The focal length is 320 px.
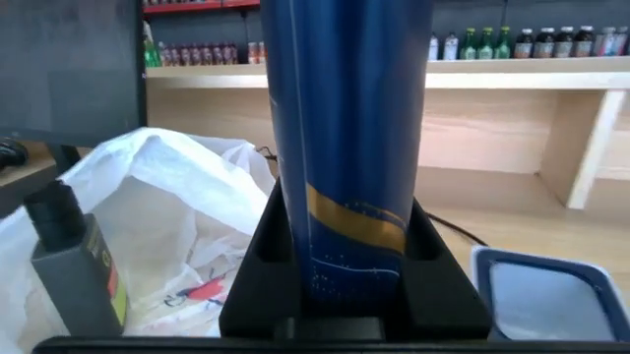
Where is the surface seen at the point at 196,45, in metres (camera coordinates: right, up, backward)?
(-0.707, 0.815, -1.965)

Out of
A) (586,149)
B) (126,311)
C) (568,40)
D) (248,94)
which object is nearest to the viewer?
(126,311)

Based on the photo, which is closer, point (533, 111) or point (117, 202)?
point (117, 202)

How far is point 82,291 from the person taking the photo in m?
0.26

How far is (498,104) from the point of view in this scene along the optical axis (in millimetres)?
486

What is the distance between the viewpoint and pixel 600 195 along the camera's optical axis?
0.45 meters

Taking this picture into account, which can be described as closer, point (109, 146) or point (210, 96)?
point (109, 146)

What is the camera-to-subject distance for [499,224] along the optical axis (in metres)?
0.40

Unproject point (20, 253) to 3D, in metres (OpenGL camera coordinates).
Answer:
(-0.258, -0.067, -0.284)

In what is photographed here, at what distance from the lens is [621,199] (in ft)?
1.42

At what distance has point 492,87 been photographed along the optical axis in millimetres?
386

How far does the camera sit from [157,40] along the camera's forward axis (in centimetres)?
210.8

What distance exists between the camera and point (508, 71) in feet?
1.28

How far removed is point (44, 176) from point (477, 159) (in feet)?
2.63

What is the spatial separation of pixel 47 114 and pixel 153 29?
197.2 cm

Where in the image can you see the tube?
(344, 147)

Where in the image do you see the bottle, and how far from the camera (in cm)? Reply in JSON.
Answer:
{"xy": [75, 265], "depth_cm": 24.6}

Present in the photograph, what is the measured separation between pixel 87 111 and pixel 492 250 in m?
0.49

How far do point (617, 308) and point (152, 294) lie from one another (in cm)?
37.9
